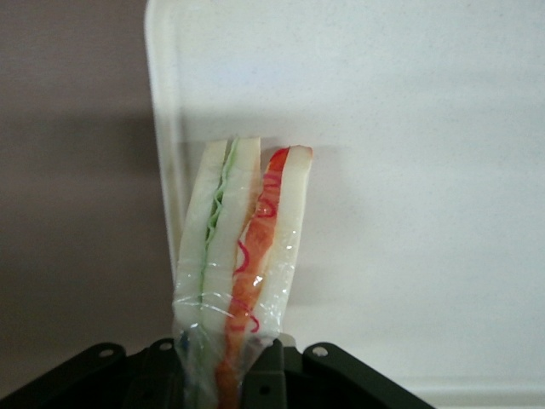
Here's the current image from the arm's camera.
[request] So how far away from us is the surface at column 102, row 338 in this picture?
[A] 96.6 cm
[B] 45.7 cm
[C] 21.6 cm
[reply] [C] 21.6 cm
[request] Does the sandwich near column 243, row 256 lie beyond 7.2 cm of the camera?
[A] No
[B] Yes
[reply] [B] Yes
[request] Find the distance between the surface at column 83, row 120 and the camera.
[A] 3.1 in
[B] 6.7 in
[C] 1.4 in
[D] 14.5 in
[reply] [B] 6.7 in
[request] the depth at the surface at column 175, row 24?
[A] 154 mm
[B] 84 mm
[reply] [A] 154 mm
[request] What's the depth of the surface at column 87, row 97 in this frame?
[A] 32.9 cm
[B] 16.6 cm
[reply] [B] 16.6 cm
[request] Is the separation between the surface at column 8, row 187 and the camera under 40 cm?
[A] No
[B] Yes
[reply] [B] Yes
